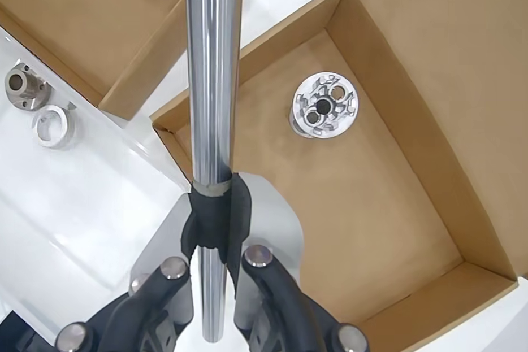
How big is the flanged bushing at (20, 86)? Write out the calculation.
Physical size ~ 4.9 cm
Endpoints: (7, 74), (43, 105)
Size in the image = sqrt((43 - 7)**2 + (105 - 74)**2) = 48 px
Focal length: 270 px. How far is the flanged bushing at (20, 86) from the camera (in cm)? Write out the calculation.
Depth = focal length * physical size / size in the image = 270 * 4.9 / 48 = 27.6 cm
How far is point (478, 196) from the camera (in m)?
0.224
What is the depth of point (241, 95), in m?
0.306
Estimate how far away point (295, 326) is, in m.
0.067
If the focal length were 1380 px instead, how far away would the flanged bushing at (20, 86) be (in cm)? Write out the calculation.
Depth = focal length * physical size / size in the image = 1380 * 4.9 / 48 = 140.9 cm
